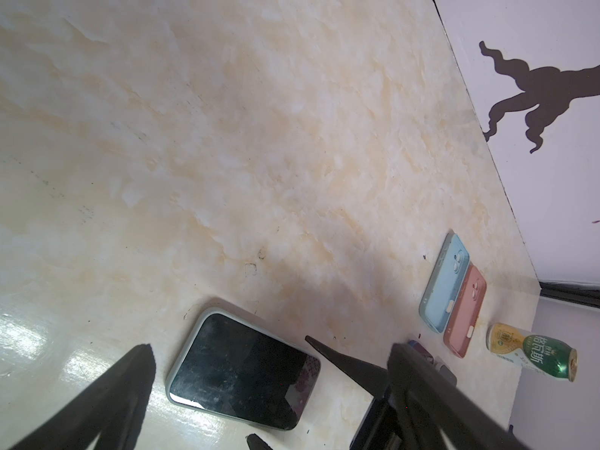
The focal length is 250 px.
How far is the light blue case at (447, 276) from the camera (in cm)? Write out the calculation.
Real span ≈ 15.8 cm
Edge pixels: (428, 326), (461, 241)
Apparent span = √((461 - 428)² + (326 - 241)²) = 91 px
Distance = focal length · real span / apparent span = 250 · 15.8 / 91 = 43.4 cm
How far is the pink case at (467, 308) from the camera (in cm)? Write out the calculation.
Real span ≈ 15.6 cm
Edge pixels: (452, 352), (480, 272)
Apparent span = √((480 - 452)² + (352 - 272)²) = 85 px
Distance = focal length · real span / apparent span = 250 · 15.6 / 85 = 45.9 cm
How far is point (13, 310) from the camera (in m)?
0.158
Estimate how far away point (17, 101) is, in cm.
15.6
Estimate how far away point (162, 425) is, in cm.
20.7
